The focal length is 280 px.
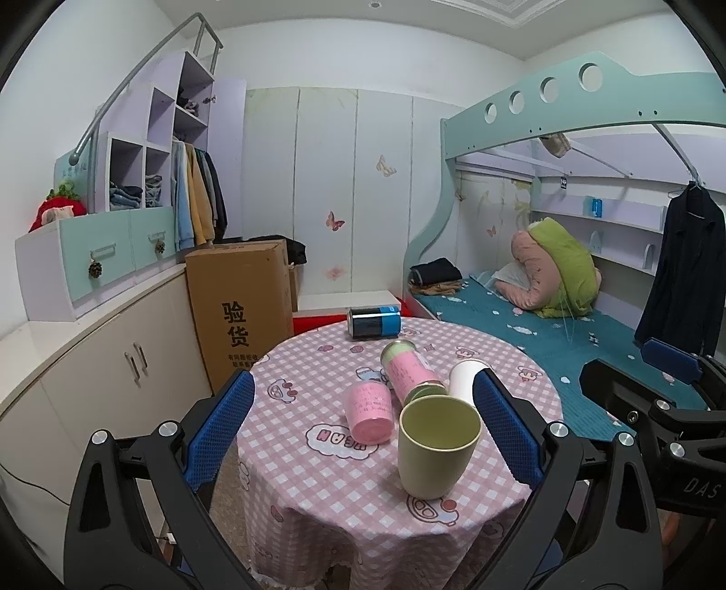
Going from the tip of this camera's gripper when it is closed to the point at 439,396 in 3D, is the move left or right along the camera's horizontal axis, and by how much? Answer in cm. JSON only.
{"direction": "right", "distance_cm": 7.8}

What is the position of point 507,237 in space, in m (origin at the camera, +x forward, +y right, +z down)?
(2.057, 1.186, -0.453)

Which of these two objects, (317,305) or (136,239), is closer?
(136,239)

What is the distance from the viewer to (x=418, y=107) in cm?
166.4

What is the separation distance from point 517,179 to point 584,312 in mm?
1225

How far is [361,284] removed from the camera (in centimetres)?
198.2

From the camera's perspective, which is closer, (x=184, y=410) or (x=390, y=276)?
(x=184, y=410)

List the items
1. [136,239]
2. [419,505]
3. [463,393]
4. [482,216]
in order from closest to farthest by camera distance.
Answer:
1. [419,505]
2. [463,393]
3. [136,239]
4. [482,216]

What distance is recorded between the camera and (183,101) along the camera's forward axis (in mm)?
1054

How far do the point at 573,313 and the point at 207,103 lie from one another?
8.776 ft

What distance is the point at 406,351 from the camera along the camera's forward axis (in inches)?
17.02

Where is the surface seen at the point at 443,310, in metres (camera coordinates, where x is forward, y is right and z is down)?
(1.525, 0.445, 0.102)

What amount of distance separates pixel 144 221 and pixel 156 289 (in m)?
0.30

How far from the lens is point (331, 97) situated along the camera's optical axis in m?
1.55

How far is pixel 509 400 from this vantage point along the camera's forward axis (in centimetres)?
8.2

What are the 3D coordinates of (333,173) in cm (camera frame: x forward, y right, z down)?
(172.3, -19.9, -78.3)

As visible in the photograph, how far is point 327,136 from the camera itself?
1.64 m

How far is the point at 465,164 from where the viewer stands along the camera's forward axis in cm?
180.1

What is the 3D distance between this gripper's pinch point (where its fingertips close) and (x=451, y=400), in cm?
17.4

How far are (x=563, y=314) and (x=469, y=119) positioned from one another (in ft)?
4.25

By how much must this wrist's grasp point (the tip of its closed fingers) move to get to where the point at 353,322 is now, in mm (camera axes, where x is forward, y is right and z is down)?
(461, -22, 31)

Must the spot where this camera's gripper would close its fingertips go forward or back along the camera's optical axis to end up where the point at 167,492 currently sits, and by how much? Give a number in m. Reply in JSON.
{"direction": "back", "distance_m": 0.089}

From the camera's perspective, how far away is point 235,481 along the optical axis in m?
0.86

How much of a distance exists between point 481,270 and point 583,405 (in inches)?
61.66

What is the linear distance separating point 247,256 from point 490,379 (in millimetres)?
1130

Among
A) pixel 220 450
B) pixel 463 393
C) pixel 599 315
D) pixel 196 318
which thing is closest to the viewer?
pixel 220 450

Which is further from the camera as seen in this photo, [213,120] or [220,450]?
[213,120]
